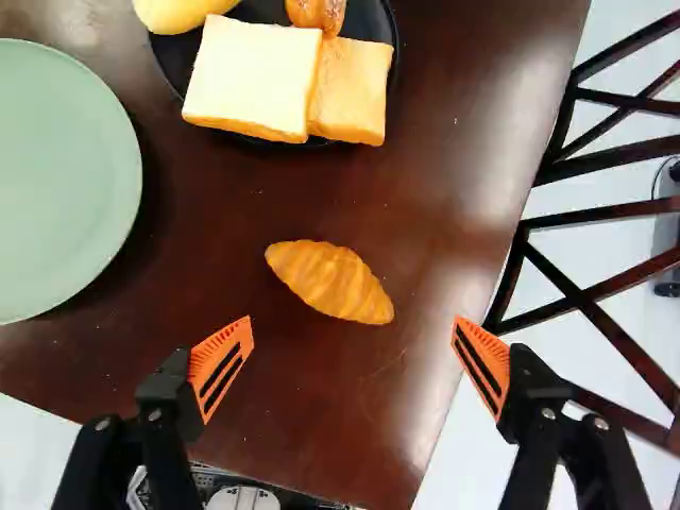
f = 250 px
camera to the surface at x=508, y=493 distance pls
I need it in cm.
7.8 cm
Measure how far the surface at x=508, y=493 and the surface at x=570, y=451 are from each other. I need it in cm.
4.8 cm
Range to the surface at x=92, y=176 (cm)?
21.4 cm
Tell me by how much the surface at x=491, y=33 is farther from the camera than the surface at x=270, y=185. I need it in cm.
6.3 cm
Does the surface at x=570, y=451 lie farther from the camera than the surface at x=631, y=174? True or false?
false
